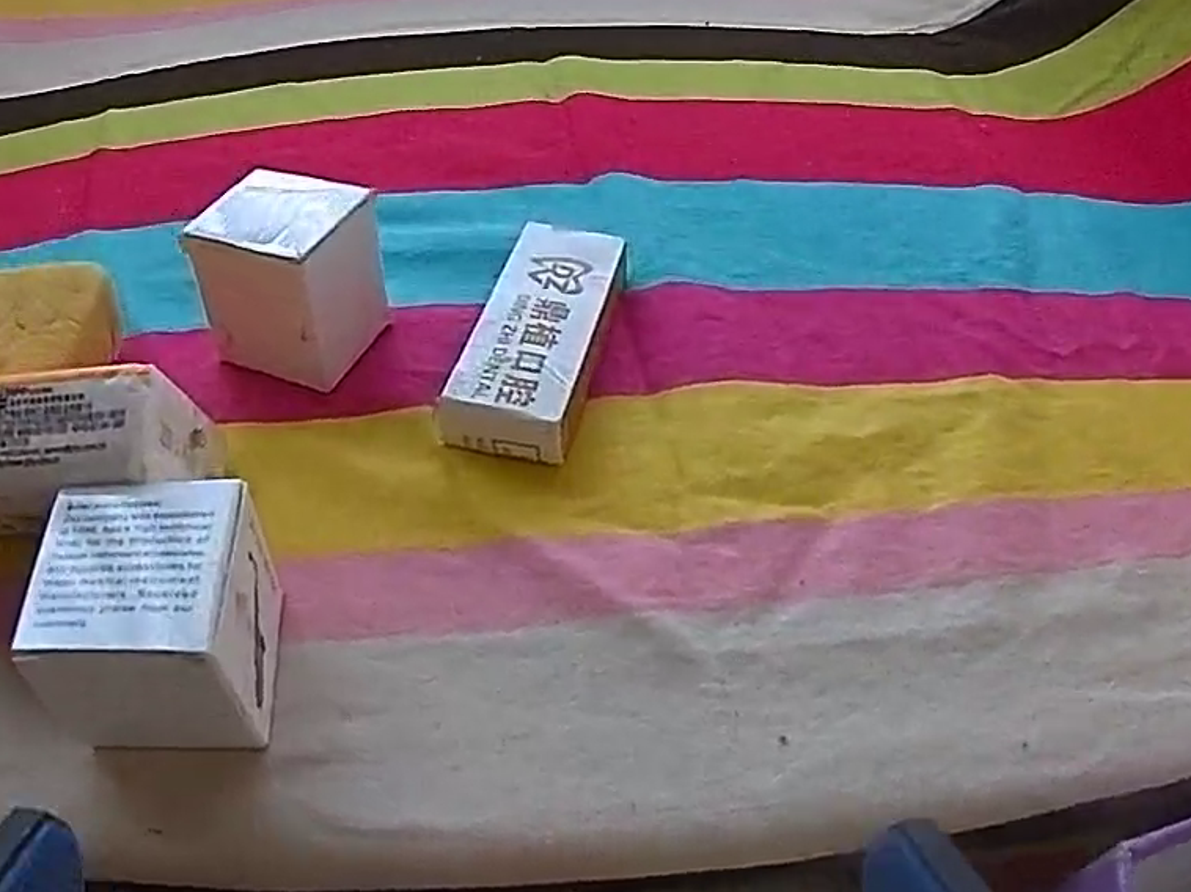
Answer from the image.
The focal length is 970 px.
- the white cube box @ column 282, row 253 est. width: 0.048 m
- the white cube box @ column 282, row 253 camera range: 0.220 m
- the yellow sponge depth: 0.237 m
